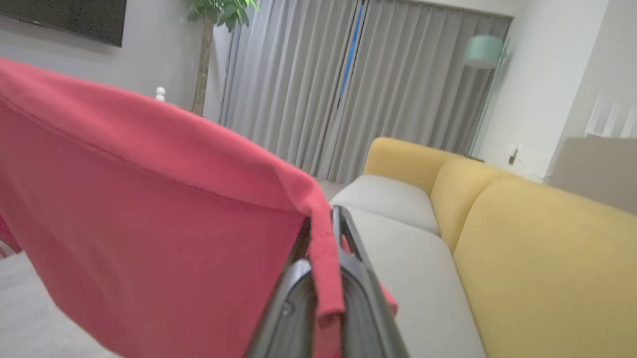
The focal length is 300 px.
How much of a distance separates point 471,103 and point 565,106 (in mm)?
1863

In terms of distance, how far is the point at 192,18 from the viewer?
3.011m

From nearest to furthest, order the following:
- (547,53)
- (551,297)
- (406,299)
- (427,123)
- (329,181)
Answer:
1. (551,297)
2. (406,299)
3. (547,53)
4. (427,123)
5. (329,181)

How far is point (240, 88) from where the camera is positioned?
12.244ft

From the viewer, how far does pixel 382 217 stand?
1290mm

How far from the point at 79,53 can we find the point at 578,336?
2915 mm

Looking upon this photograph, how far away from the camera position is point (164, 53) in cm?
284.5

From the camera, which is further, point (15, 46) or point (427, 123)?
point (427, 123)

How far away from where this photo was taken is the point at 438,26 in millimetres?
3079

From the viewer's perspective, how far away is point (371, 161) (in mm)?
2566

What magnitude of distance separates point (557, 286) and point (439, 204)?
1.310m

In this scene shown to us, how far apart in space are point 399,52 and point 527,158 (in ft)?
6.718

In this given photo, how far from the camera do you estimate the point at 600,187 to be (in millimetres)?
950

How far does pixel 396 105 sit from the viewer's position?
326.6 cm

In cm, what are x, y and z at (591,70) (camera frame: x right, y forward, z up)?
(114.2, 122.7, 45.7)

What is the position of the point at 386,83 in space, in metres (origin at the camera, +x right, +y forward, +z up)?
(0.731, 3.269, 1.020)

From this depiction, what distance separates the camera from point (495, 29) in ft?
9.670

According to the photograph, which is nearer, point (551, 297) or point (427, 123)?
point (551, 297)

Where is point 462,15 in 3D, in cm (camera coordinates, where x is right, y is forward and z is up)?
(142.5, 301.3, 162.9)

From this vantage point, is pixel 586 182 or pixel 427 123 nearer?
pixel 586 182

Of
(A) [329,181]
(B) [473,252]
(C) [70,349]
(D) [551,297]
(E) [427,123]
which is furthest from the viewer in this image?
(A) [329,181]

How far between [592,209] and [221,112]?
3787mm

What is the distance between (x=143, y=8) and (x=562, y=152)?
307.1 centimetres
